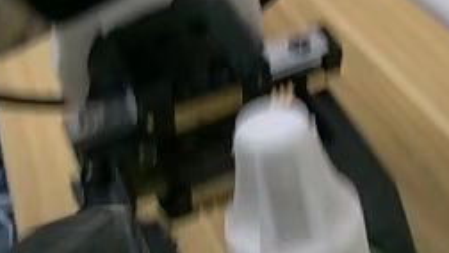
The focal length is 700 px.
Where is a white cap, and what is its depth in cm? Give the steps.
Position in the image: (293, 228)
Edges: (228, 229), (359, 204)
Apparent size = √((359 − 228)² + (229 − 204)²) = 133 px
Actual size ≈ 2.4 cm
Depth = focal length × actual size ÷ apparent size = 700 × 2.4 ÷ 133 = 12.6 cm
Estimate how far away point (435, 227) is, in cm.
34.5
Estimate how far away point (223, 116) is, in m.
0.188
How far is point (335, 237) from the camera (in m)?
0.121
